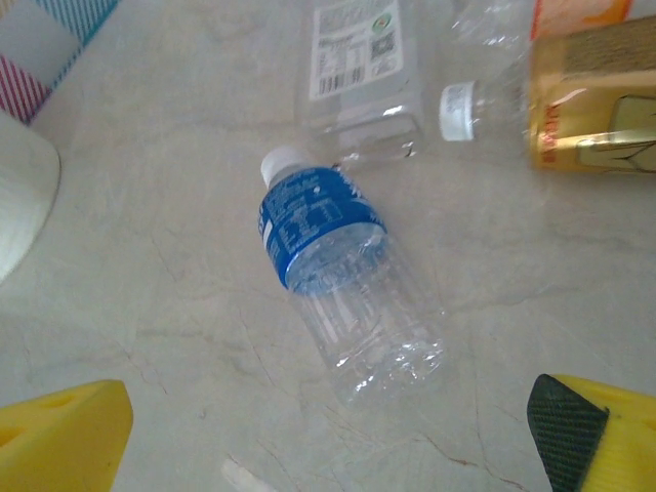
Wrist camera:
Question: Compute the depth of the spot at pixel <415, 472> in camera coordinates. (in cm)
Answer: about 19.5cm

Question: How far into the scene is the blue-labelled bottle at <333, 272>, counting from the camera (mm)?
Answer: about 220mm

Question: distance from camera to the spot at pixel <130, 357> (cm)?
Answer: about 30.5cm

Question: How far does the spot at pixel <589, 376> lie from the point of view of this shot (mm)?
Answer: about 180mm

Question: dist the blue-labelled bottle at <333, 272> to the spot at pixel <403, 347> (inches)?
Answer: about 2.2in

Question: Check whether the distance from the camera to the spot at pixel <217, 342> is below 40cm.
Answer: yep

